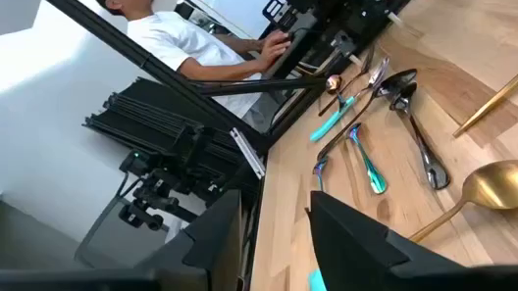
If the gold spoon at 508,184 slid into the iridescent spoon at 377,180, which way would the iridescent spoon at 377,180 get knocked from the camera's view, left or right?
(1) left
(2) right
(1) left
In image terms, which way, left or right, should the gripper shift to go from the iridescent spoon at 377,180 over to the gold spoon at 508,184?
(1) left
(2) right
(2) right
